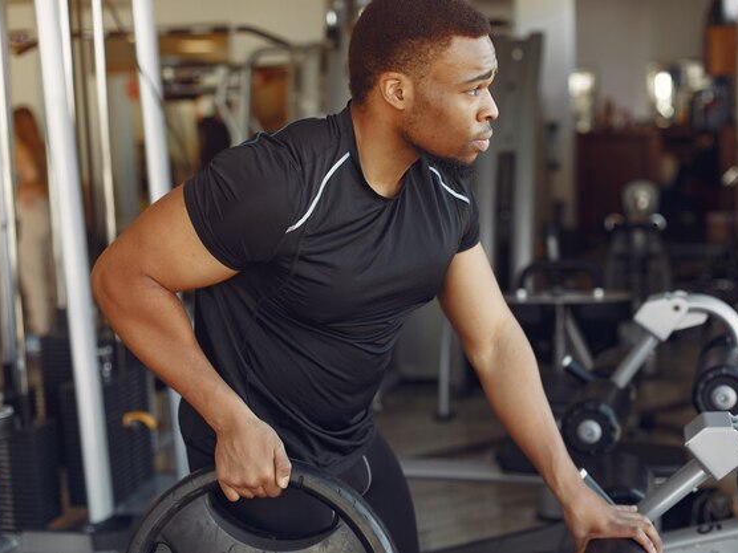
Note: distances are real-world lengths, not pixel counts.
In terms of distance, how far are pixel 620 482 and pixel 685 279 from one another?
18.6ft

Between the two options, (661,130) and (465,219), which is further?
(661,130)

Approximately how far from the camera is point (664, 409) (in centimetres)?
421

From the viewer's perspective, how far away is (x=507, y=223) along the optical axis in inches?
200

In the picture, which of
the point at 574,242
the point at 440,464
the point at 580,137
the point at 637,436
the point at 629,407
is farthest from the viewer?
the point at 580,137

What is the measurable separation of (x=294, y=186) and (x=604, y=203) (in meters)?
9.29

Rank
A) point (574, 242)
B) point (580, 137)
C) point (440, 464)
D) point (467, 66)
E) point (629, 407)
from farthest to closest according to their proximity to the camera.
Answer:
1. point (580, 137)
2. point (574, 242)
3. point (440, 464)
4. point (629, 407)
5. point (467, 66)

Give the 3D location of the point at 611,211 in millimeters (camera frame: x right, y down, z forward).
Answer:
(2397, -643, 10238)

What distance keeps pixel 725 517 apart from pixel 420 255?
4.48 feet

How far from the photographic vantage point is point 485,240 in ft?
15.6

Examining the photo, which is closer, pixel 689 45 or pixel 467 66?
pixel 467 66

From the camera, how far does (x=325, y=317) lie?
143cm

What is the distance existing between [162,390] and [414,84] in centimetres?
258

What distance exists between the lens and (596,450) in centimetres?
224

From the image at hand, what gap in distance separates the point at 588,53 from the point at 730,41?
1.72 metres

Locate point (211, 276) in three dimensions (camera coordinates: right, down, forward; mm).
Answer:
(-207, 0, 1372)

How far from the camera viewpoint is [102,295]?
139 centimetres

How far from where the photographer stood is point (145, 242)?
4.39ft

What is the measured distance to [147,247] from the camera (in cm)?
134

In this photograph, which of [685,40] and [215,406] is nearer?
[215,406]

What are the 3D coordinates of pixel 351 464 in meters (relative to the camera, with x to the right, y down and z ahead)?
(-0.03, 0.29, 1.58)

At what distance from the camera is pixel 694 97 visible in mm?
10925

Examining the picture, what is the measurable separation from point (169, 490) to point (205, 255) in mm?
315
